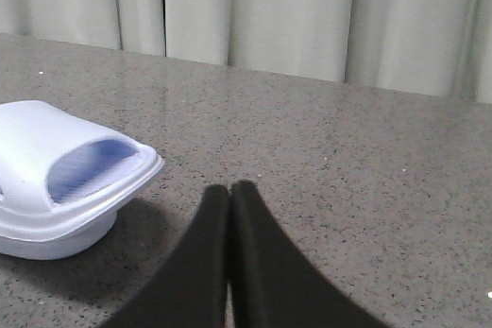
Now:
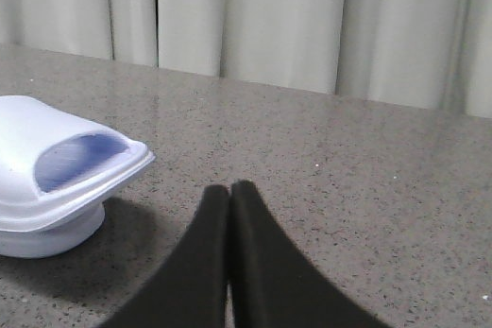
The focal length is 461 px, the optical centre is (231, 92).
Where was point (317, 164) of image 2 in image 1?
[326, 158]
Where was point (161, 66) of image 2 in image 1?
[169, 55]
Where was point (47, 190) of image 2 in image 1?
[59, 200]
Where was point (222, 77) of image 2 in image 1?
[230, 66]
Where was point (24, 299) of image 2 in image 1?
[40, 301]
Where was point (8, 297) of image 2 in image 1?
[25, 299]
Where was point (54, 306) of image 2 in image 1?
[70, 308]
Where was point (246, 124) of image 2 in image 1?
[255, 116]
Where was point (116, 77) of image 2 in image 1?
[124, 67]
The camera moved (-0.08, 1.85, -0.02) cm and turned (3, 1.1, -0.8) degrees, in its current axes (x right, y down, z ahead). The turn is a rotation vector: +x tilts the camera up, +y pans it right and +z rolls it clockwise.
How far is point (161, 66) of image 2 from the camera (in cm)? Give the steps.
In image 1: (169, 55)
Lens distortion: small
Corrected for the turn = (169, 55) rotated by (-3, -1.1, 0.8) degrees = (161, 78)
Shift in y = 78 - 66 = 12 px
Pixels from centre = 78 - 92 = -14 px
Depth = (focal length * move down - pixels from centre * move ahead) / shift = (461 * 1.85 - (-14) * (-0.02)) / 12 = (852.85 - 0.28) / 12 = 852.57 / 12 = 71.0 cm
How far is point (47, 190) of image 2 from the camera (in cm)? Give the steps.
In image 1: (59, 200)
Lens distortion: small
Corrected for the turn = (59, 200) rotated by (-3, -1.1, 0.8) degrees = (45, 224)
Shift in y = 224 - 190 = 34 px
Pixels from centre = 224 - 92 = 132 px
Depth = (focal length * move down - pixels from centre * move ahead) / shift = (461 * 1.85 - 132 * (-0.02)) / 34 = (852.85 - (-2.64)) / 34 = 855.49 / 34 = 25.2 cm
